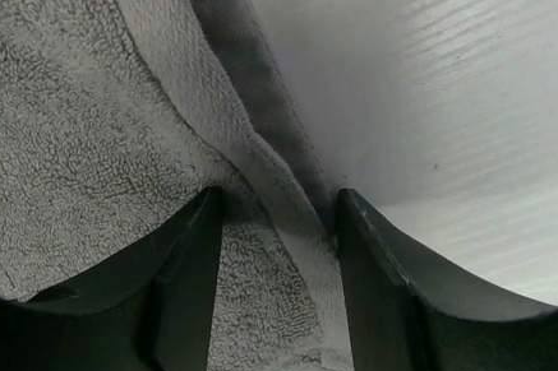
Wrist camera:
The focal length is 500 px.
**In 3D, how far are the fingertips from the grey towel at <73, 75> (inches)?**
Estimated at 2.6 inches.

